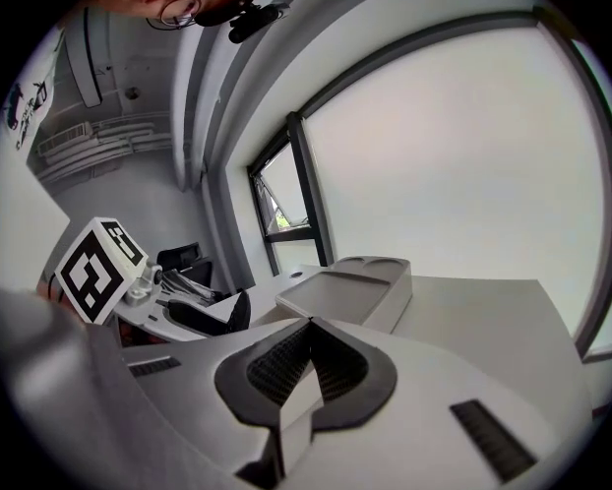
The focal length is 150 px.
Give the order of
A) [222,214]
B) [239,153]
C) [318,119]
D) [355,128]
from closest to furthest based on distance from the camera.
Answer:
[355,128]
[318,119]
[239,153]
[222,214]

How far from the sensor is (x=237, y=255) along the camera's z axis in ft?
6.287

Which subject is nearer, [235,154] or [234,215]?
[235,154]

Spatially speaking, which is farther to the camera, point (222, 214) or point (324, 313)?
point (222, 214)

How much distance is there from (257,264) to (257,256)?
3.60 inches

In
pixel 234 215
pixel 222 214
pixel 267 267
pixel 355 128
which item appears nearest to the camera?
pixel 355 128

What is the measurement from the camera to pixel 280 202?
1675 millimetres

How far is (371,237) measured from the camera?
0.813m

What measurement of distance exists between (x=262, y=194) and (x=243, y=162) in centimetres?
41.2

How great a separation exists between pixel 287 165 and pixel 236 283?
5.781 feet

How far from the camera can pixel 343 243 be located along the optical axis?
0.979 m

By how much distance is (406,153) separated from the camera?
53.9cm

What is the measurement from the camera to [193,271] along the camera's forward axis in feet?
3.151

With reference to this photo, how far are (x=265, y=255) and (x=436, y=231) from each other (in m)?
1.630

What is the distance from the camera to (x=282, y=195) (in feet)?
5.114

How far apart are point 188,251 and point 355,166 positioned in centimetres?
123.5

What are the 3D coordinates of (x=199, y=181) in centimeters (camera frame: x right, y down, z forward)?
(-155.1, -91.7, 180.9)

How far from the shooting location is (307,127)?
892 mm

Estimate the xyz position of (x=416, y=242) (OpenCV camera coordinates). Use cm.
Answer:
(54.2, -1.2, 62.7)

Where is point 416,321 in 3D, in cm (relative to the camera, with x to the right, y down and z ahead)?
(20.3, 14.1, 21.7)

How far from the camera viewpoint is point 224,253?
1985 mm

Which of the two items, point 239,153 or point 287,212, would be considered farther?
point 287,212

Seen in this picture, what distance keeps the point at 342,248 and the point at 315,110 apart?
3.197 feet
